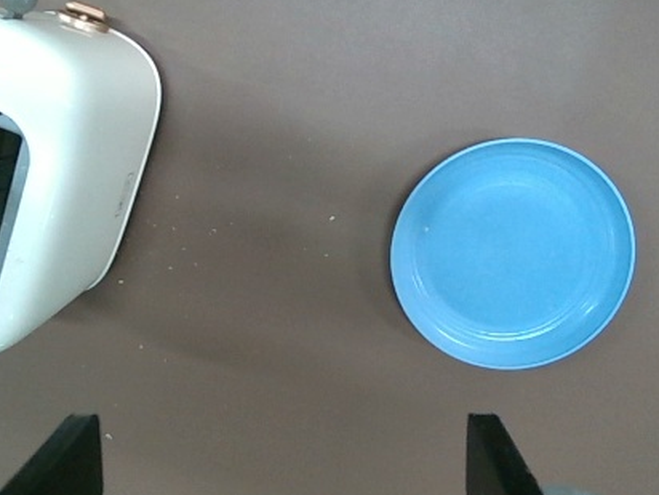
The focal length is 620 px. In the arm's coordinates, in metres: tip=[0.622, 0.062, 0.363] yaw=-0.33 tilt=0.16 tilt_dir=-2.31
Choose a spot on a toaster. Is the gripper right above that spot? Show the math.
Toaster: at (43, 98)
Spot straight below the gripper: (340, 163)
Gap right in the picture ~ -0.168 m
Gap up in the picture ~ 0.071 m
Picture right, in the arm's axes = (cos(yaw), sin(yaw)) = (cos(-0.33), sin(-0.33)) = (0.946, -0.324)
Picture up, in the arm's axes = (-sin(yaw), cos(yaw)) = (0.324, 0.946)
Move = gap right * picture right + gap up * picture up = -0.168 * (0.946, -0.324) + 0.071 * (0.324, 0.946) = (-0.136, 0.122) m
Target = tip + move = (0.622, 0.062) + (-0.136, 0.122) = (0.486, 0.184) m
Distance to move = sqrt((-0.136)**2 + 0.122**2) = 0.183 m
Lined up (within 0.02 m)? 0.183 >= 0.02, so no
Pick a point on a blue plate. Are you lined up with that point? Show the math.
Blue plate: at (514, 242)
Spot straight below the gripper: (340, 163)
Gap right in the picture ~ 0.147 m
Gap up in the picture ~ -0.068 m
Picture right, in the arm's axes = (cos(yaw), sin(yaw)) = (cos(-0.33), sin(-0.33)) = (0.946, -0.324)
Picture up, in the arm's axes = (-sin(yaw), cos(yaw)) = (0.324, 0.946)
Move = gap right * picture right + gap up * picture up = 0.147 * (0.946, -0.324) + (-0.068) * (0.324, 0.946) = (0.117, -0.112) m
Target = tip + move = (0.622, 0.062) + (0.117, -0.112) = (0.739, -0.050) m
Distance to move = sqrt(0.117**2 + (-0.112)**2) = 0.162 m
Lined up (within 0.02 m)? 0.162 >= 0.02, so no
